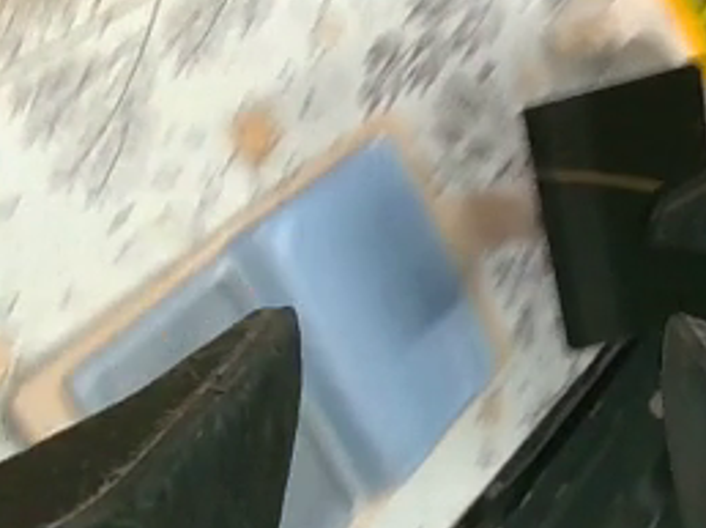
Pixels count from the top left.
Ranking the spot at pixel (362, 329) and the spot at pixel (143, 428) by depth, the farther comes out as the spot at pixel (362, 329).
The range from the camera to the spot at pixel (223, 359) is 12 centimeters.
Measured from the camera, the spot at pixel (354, 384) is 34 centimeters away.
The z-distance from the camera to the spot at pixel (398, 162) is 36 centimeters.
The distance between the camera and the spot at pixel (365, 272) comes out to 35 centimeters.
